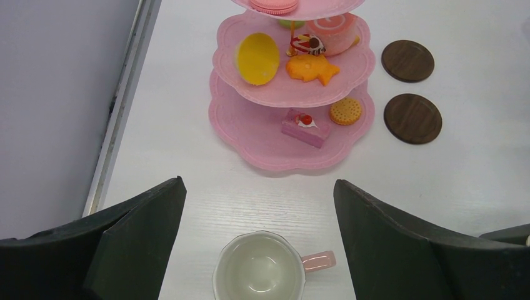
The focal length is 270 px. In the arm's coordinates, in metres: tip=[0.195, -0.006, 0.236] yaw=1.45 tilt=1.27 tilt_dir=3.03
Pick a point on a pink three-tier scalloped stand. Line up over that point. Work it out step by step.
Pink three-tier scalloped stand: at (250, 134)
Spot straight below the gripper: (269, 229)
Gap right in the image ≈ -0.030 m
Gap up in the image ≈ 0.140 m
Image right, in the arm's axes = (cos(yaw), sin(yaw)) = (cos(1.45), sin(1.45)) = (0.121, 0.993)
Image up, in the arm's axes = (-sin(yaw), cos(yaw)) = (-0.993, 0.121)
Move = gap right × image right + gap up × image up = -0.030 × (0.121, 0.993) + 0.140 × (-0.993, 0.121) = (-0.143, -0.013) m
New position = tip + move = (0.195, -0.006) + (-0.143, -0.013) = (0.052, -0.019) m
Distance to move = √((-0.143)² + (-0.013)²) = 0.144 m
Already lined up (within 0.02 m)? 0.144 ≥ 0.02, so no
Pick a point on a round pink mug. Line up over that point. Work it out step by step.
Round pink mug: at (259, 275)
Spot straight below the gripper: (269, 229)
Gap right in the image ≈ -0.009 m
Gap up in the image ≈ -0.056 m
Image right, in the arm's axes = (cos(yaw), sin(yaw)) = (cos(1.45), sin(1.45)) = (0.121, 0.993)
Image up, in the arm's axes = (-sin(yaw), cos(yaw)) = (-0.993, 0.121)
Move = gap right × image right + gap up × image up = -0.009 × (0.121, 0.993) + (-0.056) × (-0.993, 0.121) = (0.055, -0.016) m
New position = tip + move = (0.195, -0.006) + (0.055, -0.016) = (0.250, -0.022) m
Distance to move = √(0.055² + (-0.016)²) = 0.057 m
Already lined up (within 0.02 m)? 0.057 ≥ 0.02, so no
